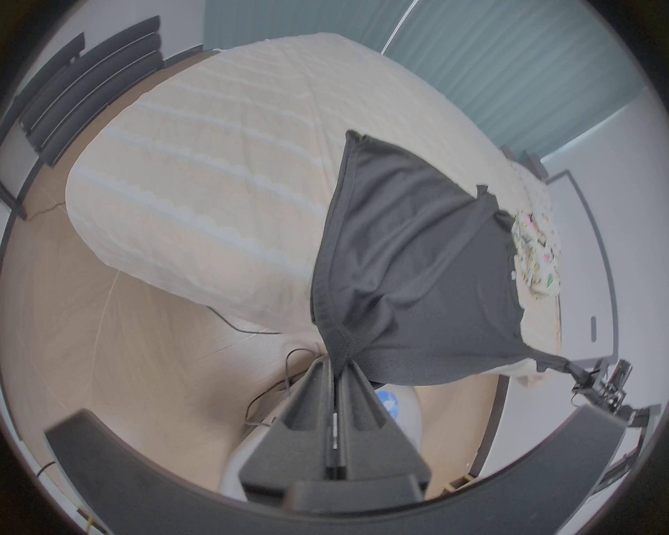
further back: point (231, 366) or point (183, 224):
point (231, 366)
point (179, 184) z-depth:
0.155 m
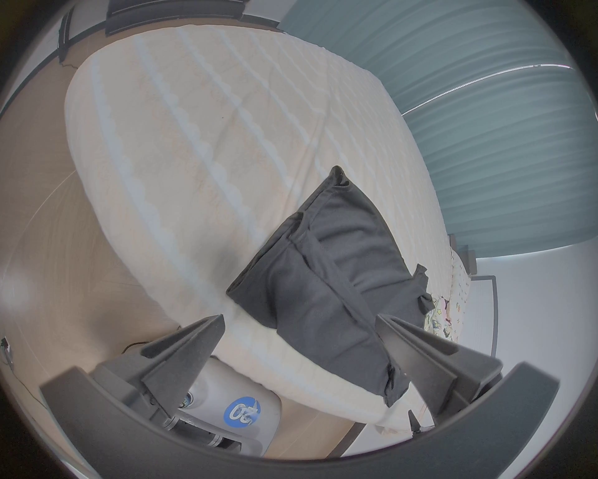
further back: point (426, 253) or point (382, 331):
point (426, 253)
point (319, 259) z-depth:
0.203 m
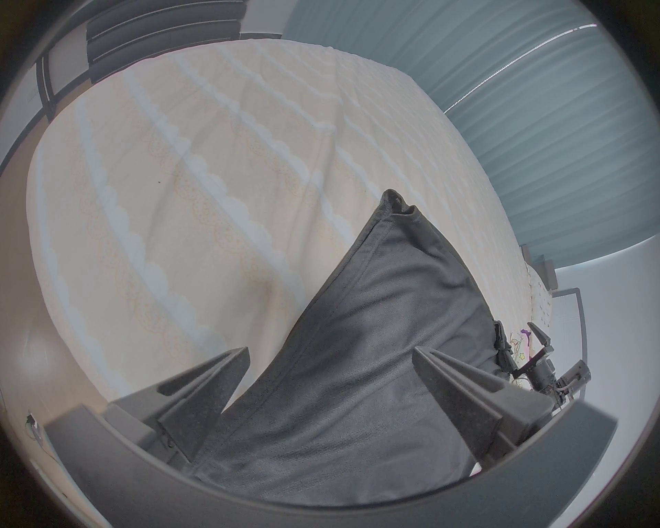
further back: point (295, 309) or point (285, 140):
point (285, 140)
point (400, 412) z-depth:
0.145 m
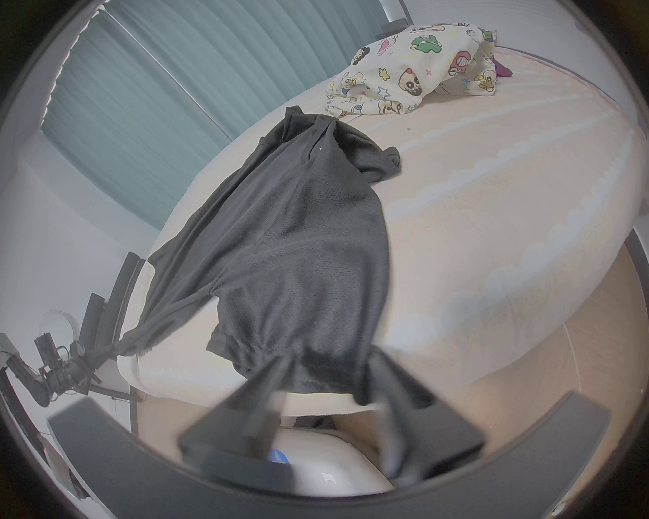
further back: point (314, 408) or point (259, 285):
point (259, 285)
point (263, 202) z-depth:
0.210 m
